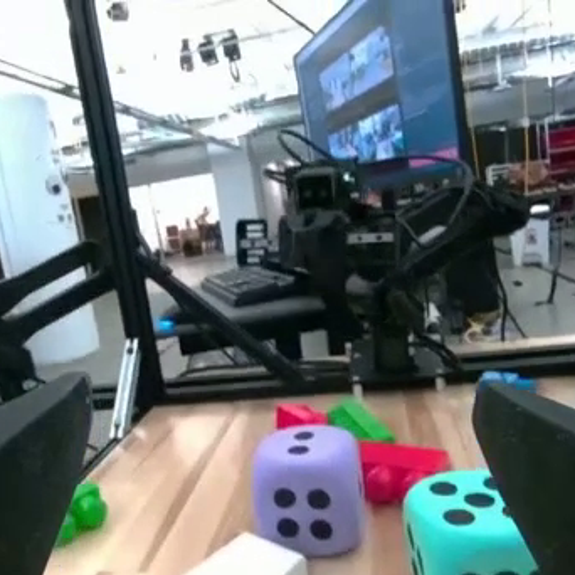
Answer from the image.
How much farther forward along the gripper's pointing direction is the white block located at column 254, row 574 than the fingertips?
200 millimetres
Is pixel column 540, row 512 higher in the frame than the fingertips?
no
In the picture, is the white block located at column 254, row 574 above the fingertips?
no
